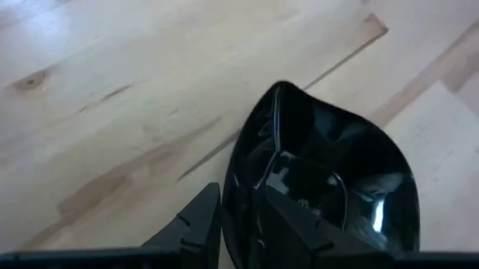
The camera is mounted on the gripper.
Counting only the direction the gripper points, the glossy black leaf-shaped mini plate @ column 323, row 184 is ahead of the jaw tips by 1.0 cm.
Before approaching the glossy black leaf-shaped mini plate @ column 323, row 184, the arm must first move 3.7 cm to the right and 0.0 cm up.
